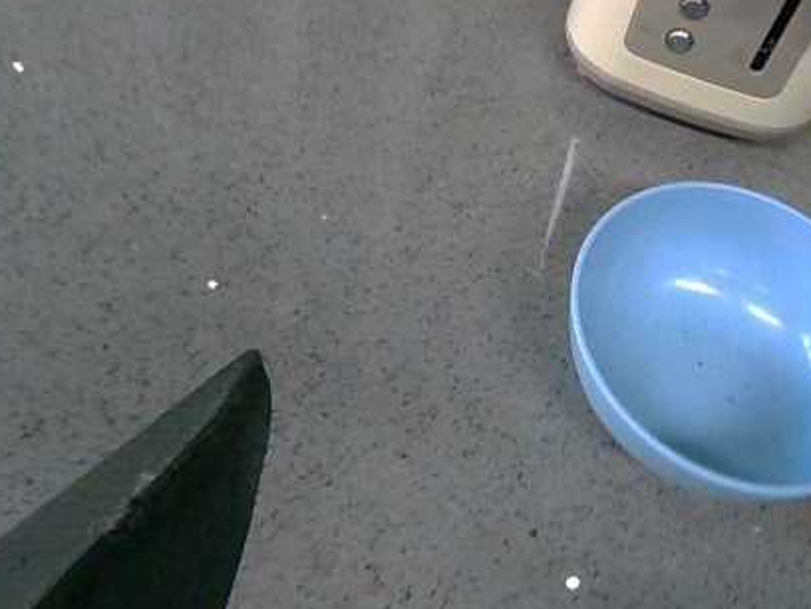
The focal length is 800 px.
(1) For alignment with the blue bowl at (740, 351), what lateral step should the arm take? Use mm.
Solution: right 92
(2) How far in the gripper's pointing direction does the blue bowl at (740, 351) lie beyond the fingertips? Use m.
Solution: 0.20
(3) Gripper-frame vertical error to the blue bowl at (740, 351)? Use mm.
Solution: down 160
